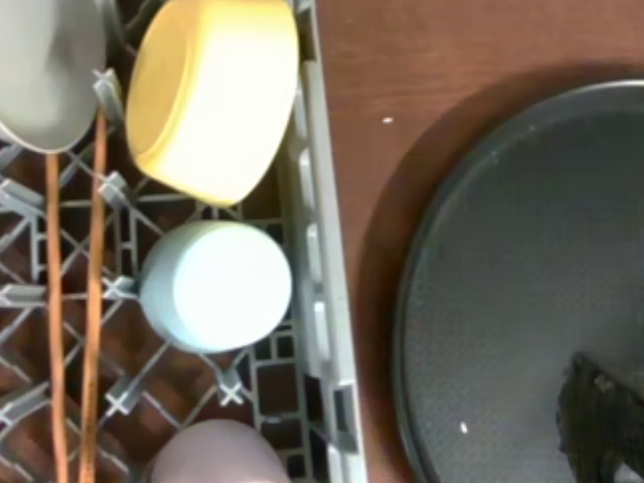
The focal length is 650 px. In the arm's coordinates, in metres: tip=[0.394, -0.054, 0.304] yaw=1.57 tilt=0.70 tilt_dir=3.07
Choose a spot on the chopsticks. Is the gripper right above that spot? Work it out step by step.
Chopsticks: pixel (94, 322)
Where the gripper would land: (218, 341)
Gap right in the picture ~ -0.070 m
Gap up in the picture ~ 0.007 m
Picture right, in the arm's axes = (cos(yaw), sin(yaw)) = (cos(1.57), sin(1.57)) = (0.001, 1.000)
Picture up, in the arm's axes = (-sin(yaw), cos(yaw)) = (-1.000, 0.001)
Move = gap right * picture right + gap up * picture up = -0.070 * (0.001, 1.000) + 0.007 * (-1.000, 0.001) = (-0.007, -0.070) m
Target = tip + move = (0.394, -0.054) + (-0.007, -0.070) = (0.387, -0.124) m
Length of the move = sqrt((-0.007)**2 + (-0.070)**2) = 0.070 m
Lined up (within 0.02 m)? 0.070 >= 0.02, so no
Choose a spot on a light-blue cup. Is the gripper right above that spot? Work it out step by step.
Light-blue cup: pixel (216, 282)
Where the gripper would land: (218, 341)
Gap right in the picture ~ -0.002 m
Gap up in the picture ~ 0.026 m
Picture right, in the arm's axes = (cos(yaw), sin(yaw)) = (cos(1.57), sin(1.57)) = (0.001, 1.000)
Picture up, in the arm's axes = (-sin(yaw), cos(yaw)) = (-1.000, 0.001)
Move = gap right * picture right + gap up * picture up = -0.002 * (0.001, 1.000) + 0.026 * (-1.000, 0.001) = (-0.026, -0.002) m
Target = tip + move = (0.394, -0.054) + (-0.026, -0.002) = (0.368, -0.056) m
Length of the move = sqrt((-0.026)**2 + (-0.002)**2) = 0.026 m
Lined up (within 0.02 m)? 0.026 >= 0.02, so no
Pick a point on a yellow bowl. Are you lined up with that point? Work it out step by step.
Yellow bowl: pixel (216, 90)
Where the gripper would land: (218, 341)
Gap right in the picture ~ -0.004 m
Gap up in the picture ~ 0.110 m
Picture right, in the arm's axes = (cos(yaw), sin(yaw)) = (cos(1.57), sin(1.57)) = (0.001, 1.000)
Picture up, in the arm's axes = (-sin(yaw), cos(yaw)) = (-1.000, 0.001)
Move = gap right * picture right + gap up * picture up = -0.004 * (0.001, 1.000) + 0.110 * (-1.000, 0.001) = (-0.110, -0.004) m
Target = tip + move = (0.394, -0.054) + (-0.110, -0.004) = (0.284, -0.058) m
Length of the move = sqrt((-0.110)**2 + (-0.004)**2) = 0.110 m
Lined up (within 0.02 m)? 0.110 >= 0.02, so no
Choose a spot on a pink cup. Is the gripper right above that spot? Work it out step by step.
Pink cup: pixel (218, 476)
Where the gripper would land: (218, 341)
Gap right in the picture ~ 0.001 m
Gap up in the picture ~ -0.061 m
Picture right, in the arm's axes = (cos(yaw), sin(yaw)) = (cos(1.57), sin(1.57)) = (0.001, 1.000)
Picture up, in the arm's axes = (-sin(yaw), cos(yaw)) = (-1.000, 0.001)
Move = gap right * picture right + gap up * picture up = 0.001 * (0.001, 1.000) + (-0.061) * (-1.000, 0.001) = (0.061, 0.001) m
Target = tip + move = (0.394, -0.054) + (0.061, 0.001) = (0.455, -0.053) m
Length of the move = sqrt(0.061**2 + 0.001**2) = 0.061 m
Lined up (within 0.02 m)? 0.061 >= 0.02, so no
